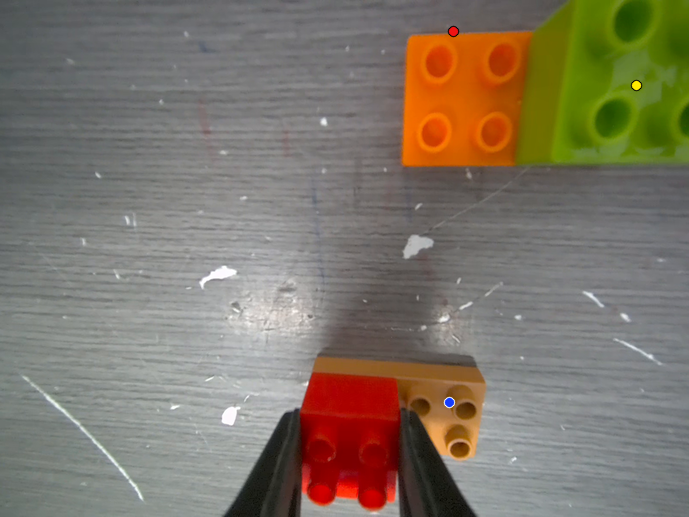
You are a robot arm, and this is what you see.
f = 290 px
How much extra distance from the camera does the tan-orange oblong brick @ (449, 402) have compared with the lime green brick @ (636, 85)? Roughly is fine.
~46 millimetres
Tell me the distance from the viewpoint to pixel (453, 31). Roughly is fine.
~82 millimetres
